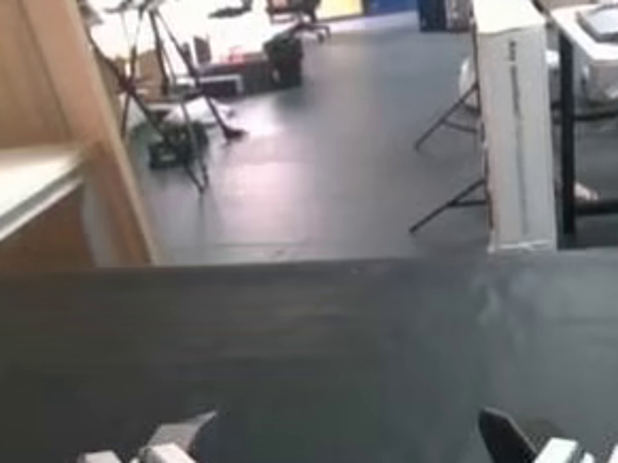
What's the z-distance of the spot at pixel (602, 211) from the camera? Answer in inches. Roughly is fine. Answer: Approx. 97 in.
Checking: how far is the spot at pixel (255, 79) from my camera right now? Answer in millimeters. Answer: Approx. 5337 mm.
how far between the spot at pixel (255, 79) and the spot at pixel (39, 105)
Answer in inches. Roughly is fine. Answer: Approx. 149 in.
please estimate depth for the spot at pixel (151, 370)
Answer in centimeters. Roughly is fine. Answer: Approx. 60 cm.
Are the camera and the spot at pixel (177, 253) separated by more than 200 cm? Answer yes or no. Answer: Yes.
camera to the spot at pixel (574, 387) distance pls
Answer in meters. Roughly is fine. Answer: Approx. 0.48 m.
